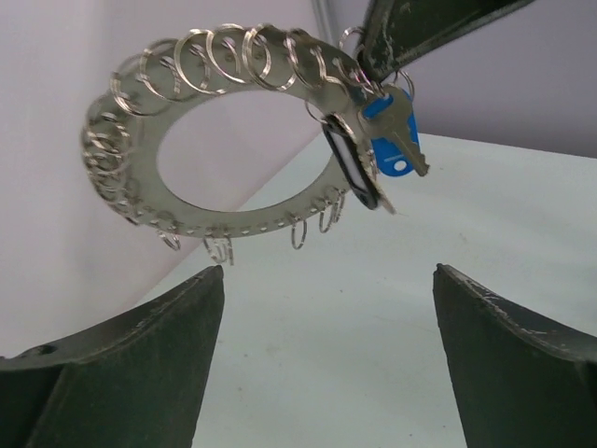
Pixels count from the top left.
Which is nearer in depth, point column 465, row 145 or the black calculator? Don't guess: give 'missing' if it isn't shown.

missing

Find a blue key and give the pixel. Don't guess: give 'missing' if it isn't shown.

column 394, row 140

